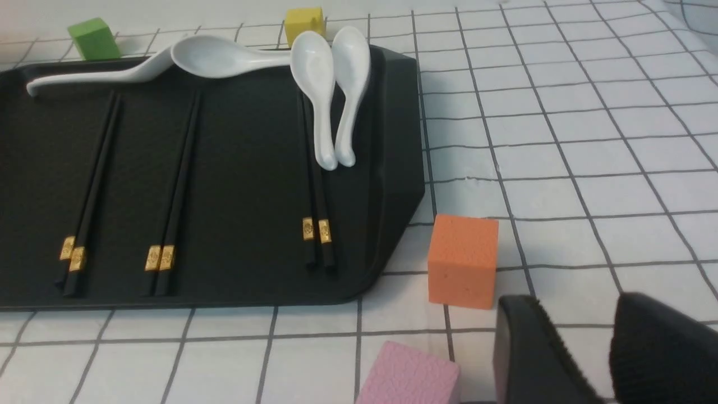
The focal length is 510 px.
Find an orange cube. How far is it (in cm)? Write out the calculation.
Location: (463, 260)
Edges: (458, 306), (466, 216)
Span in pixels = sqrt((466 - 458)^2 + (306 - 216)^2) = 90 px
Physical span ≈ 4.9 cm
Distance from the camera = focal length * physical span / span in pixels = 510 * 4.9 / 90 = 27.8 cm
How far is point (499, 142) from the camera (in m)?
0.39
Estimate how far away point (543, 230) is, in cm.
31.7
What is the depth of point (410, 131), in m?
0.37
